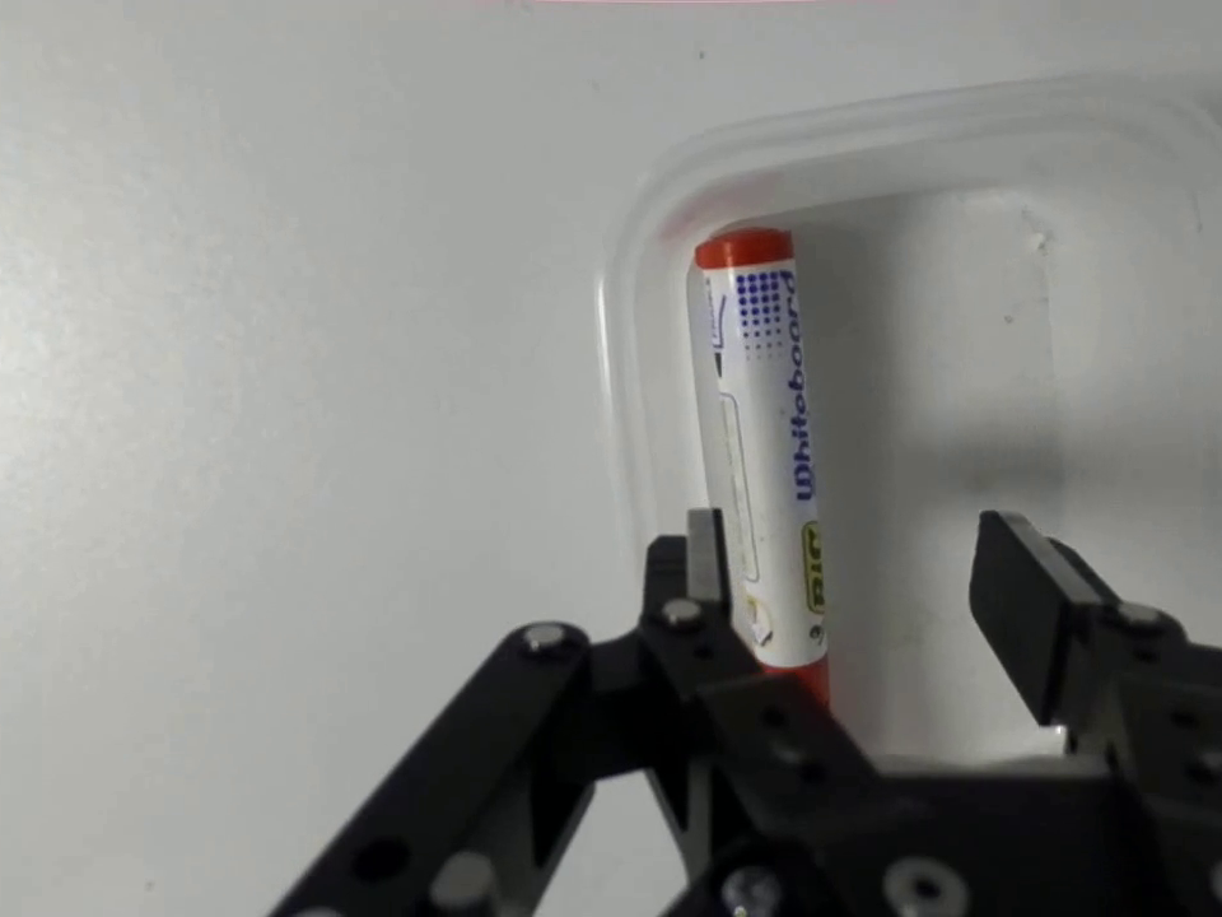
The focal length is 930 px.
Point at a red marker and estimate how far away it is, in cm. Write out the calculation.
Position in the image: (769, 434)
Edges: (730, 472), (811, 463)
Apparent span = sqrt((811 - 730)^2 + (472 - 463)^2) = 81 px
Real span: about 1.8 cm
Depth = focal length * real span / apparent span = 930 * 1.8 / 81 = 20.7 cm
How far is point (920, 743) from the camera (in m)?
0.24
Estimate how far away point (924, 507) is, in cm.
22.2
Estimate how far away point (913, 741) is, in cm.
23.7
